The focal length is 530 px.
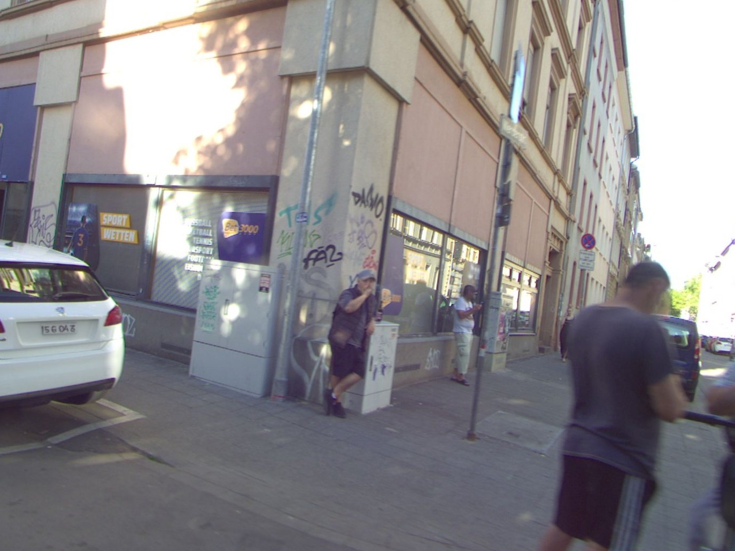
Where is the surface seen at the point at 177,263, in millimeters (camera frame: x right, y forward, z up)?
(-2850, 7675, 174)

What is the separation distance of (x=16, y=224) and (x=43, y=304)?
310 inches

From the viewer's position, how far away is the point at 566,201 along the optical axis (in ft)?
66.6

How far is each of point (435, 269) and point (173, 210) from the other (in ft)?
14.8

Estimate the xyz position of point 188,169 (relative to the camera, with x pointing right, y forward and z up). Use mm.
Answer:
(-2615, 7511, 1487)

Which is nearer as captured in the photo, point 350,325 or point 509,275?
point 350,325

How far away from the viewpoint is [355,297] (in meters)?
6.00

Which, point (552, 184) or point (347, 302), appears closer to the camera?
point (347, 302)

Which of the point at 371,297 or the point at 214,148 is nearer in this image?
the point at 371,297

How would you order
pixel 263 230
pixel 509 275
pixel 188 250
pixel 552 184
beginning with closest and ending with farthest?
pixel 263 230 → pixel 188 250 → pixel 509 275 → pixel 552 184

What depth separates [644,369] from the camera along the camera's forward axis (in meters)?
2.27

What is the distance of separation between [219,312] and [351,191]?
86.0 inches

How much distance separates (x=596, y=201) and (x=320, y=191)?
25155mm

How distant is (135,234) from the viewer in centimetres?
811

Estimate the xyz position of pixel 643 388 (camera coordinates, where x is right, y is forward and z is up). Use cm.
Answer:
(113, 229, -45)

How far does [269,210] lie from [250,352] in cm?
183

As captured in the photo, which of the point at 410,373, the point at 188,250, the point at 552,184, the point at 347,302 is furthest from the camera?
the point at 552,184

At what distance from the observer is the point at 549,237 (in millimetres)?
17779

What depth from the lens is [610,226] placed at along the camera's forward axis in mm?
37270

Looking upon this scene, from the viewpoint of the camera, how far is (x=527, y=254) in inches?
592

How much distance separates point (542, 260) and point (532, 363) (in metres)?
3.78

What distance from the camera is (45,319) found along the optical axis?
12.6 feet

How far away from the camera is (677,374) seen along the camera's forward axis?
219 centimetres
